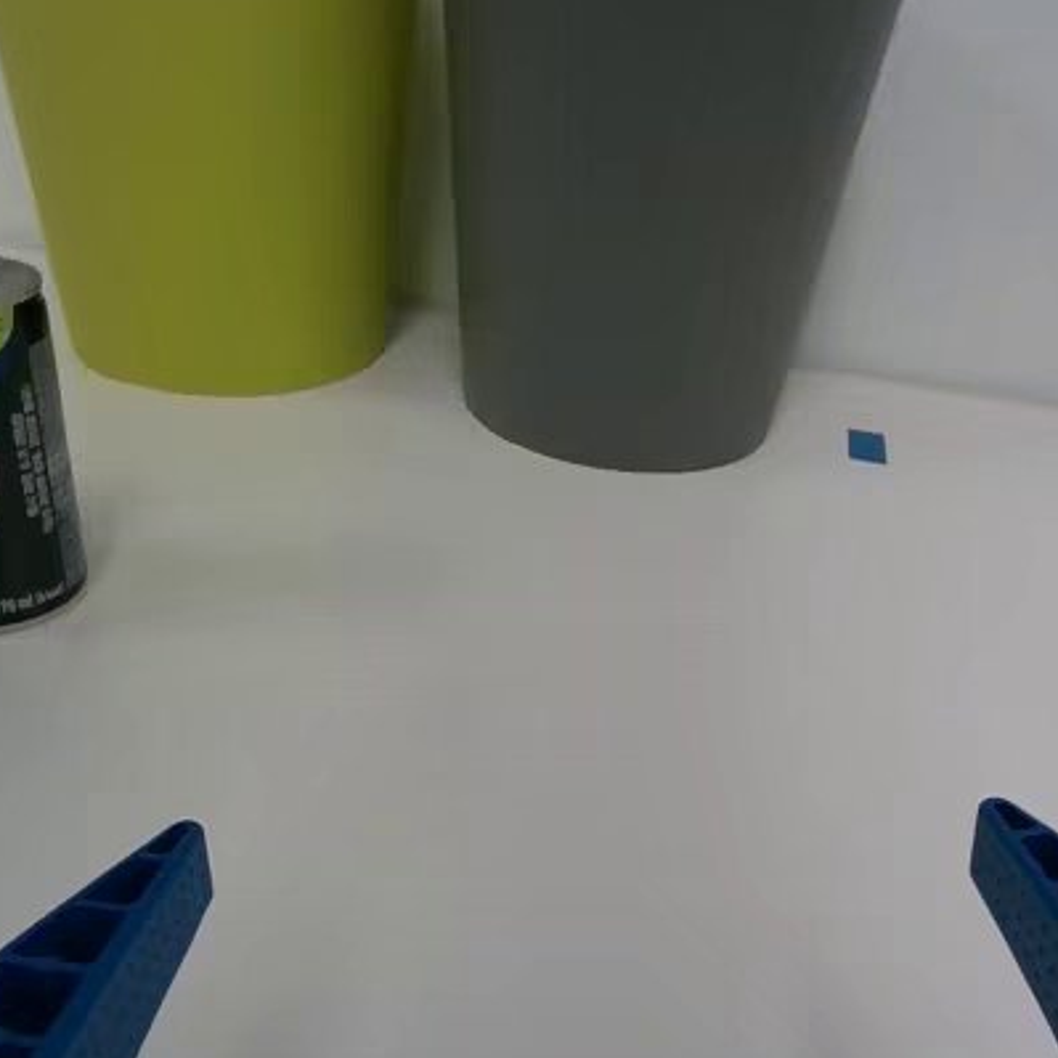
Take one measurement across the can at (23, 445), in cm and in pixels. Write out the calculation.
Real span ≈ 10.7 cm
Edges: (23, 263), (23, 621)
Span in the image = 621 - 263 = 358 px
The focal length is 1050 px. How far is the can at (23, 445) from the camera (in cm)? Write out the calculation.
Distance = focal length · real span / span in the image = 1050 · 10.7 / 358 = 31.4 cm
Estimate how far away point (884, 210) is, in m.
0.57
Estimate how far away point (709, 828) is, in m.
0.28
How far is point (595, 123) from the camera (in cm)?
38.6
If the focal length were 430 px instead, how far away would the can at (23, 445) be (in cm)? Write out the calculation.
Distance = focal length · real span / span in the image = 430 · 10.7 / 358 = 12.9 cm
